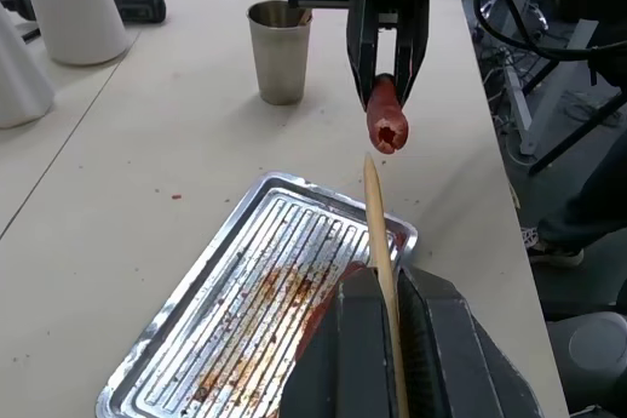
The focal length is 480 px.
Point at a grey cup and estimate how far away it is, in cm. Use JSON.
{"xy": [280, 51], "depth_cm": 43.2}
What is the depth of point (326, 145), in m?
0.443
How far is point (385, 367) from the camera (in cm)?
6.4
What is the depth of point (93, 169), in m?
0.408
